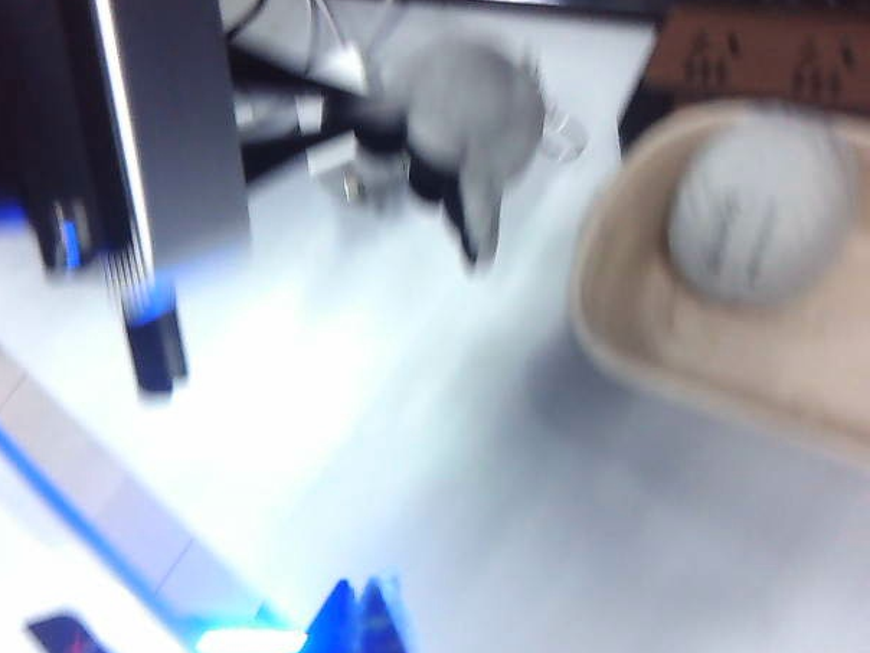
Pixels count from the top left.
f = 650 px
Query: Determine the left-right offset of the beige bowl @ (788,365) from the fingertips. Answer in centimeters. Tell me briefly.
Result: About 14.9 centimeters right, I think.
Query: If the gripper moves 8 centimeters in the direction it points, is it still short of the beige bowl, or not?
Result: Yes.
